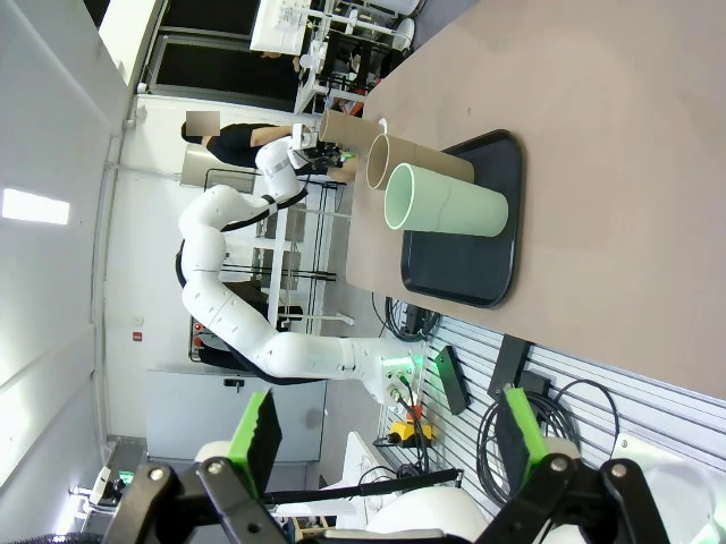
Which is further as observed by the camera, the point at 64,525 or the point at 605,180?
the point at 64,525

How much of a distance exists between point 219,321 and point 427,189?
756mm

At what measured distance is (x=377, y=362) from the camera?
1.028 meters

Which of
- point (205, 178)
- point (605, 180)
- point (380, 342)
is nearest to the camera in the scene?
point (605, 180)

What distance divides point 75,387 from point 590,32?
13.745ft

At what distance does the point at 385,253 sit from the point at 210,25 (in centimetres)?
480.6

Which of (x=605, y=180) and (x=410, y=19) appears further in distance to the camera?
(x=410, y=19)

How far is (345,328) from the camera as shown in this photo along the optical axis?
388.2 centimetres

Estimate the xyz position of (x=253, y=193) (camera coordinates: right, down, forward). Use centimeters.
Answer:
(-122.0, -101.1, 430.0)

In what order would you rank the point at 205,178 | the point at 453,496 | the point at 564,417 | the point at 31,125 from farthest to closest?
the point at 205,178 > the point at 31,125 > the point at 564,417 > the point at 453,496

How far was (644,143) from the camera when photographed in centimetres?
33.1

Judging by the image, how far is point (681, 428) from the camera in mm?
374

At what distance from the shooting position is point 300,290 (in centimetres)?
449.4

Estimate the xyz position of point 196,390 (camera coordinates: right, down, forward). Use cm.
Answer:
(-175.7, 111.0, 392.9)

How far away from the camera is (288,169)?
1.183m

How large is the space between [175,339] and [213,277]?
11.792ft

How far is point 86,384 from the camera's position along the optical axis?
136.68 inches

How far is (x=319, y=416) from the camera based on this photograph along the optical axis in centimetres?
448.3

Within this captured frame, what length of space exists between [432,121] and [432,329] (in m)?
0.494

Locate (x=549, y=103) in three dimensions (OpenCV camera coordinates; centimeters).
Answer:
(24.7, -24.1, 46.5)

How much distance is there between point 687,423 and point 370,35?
3.612 m

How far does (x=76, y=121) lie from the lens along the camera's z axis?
251.7 centimetres

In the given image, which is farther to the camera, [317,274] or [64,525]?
[317,274]
